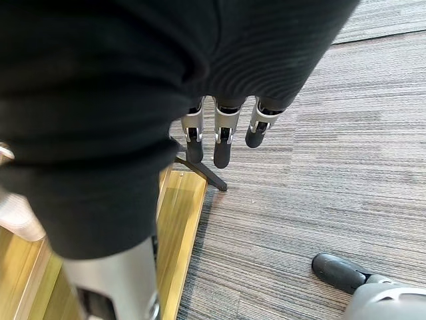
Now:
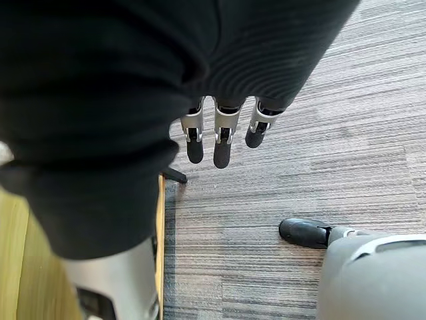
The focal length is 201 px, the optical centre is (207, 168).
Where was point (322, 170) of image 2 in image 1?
[374, 212]
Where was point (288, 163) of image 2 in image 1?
[337, 196]
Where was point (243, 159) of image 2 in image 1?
[289, 181]
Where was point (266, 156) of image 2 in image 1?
[314, 183]
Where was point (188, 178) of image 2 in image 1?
[228, 187]
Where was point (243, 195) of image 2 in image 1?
[280, 217]
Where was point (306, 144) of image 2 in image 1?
[361, 180]
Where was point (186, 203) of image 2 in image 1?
[221, 210]
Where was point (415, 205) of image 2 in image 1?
out of view
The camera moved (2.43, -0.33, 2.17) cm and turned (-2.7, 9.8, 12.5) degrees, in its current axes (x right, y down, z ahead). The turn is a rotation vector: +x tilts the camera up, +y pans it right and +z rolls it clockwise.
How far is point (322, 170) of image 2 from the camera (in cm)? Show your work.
In image 1: (374, 212)
Lens distortion: small
With the camera's turn undone = (374, 212) rotated by (2.7, -9.8, -12.5) degrees = (326, 169)
Parallax in x = 326 - 322 = 4 px, too small to triangulate
Estimated depth ≈ 52.4 cm
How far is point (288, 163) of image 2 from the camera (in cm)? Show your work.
In image 1: (337, 196)
Lens distortion: small
With the camera's turn undone = (337, 196) rotated by (2.7, -9.8, -12.5) degrees = (294, 162)
Parallax in x = 294 - 288 = 6 px, too small to triangulate
Estimated depth ≈ 55.3 cm
